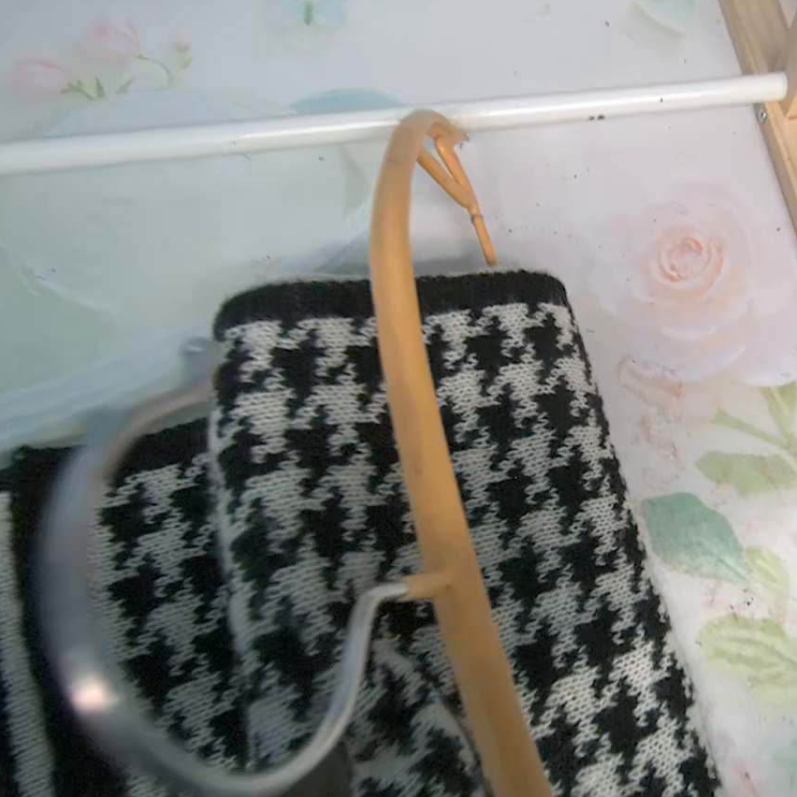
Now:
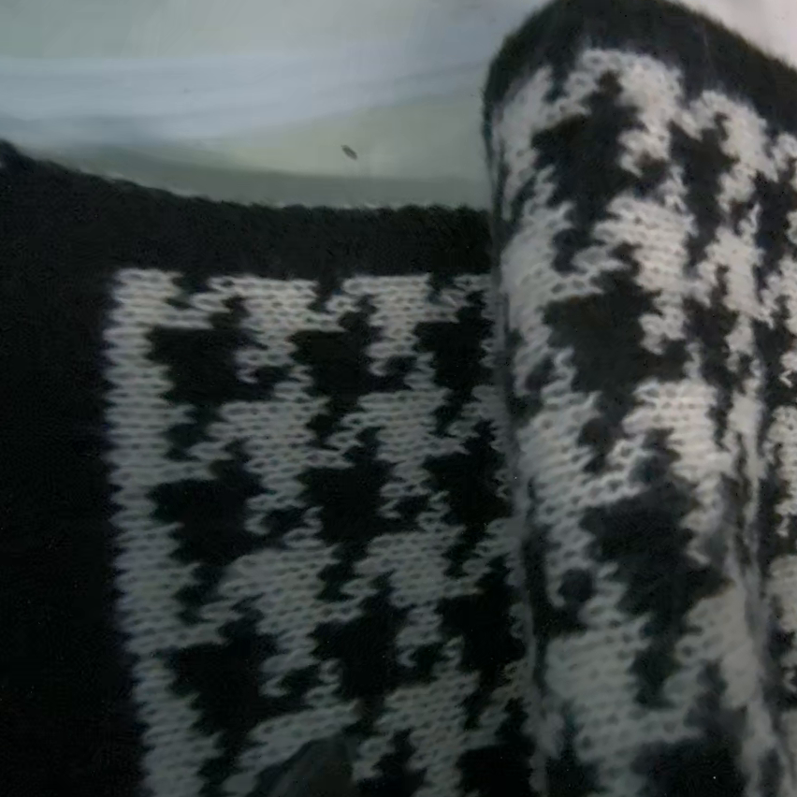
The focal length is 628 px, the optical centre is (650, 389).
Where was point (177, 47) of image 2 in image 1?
[118, 347]
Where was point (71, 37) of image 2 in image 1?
[70, 361]
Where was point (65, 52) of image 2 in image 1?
[68, 369]
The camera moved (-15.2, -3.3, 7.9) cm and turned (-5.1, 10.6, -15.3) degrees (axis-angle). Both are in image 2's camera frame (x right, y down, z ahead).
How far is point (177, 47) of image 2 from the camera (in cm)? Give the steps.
Same point in image 1: (118, 347)
Lens distortion: small, but non-square pixels can throw off triangulation
Depth by eye ≈ 14.1 cm
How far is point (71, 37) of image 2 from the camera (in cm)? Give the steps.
Same point in image 1: (70, 361)
Lens distortion: small, but non-square pixels can throw off triangulation
Depth by eye ≈ 13.3 cm
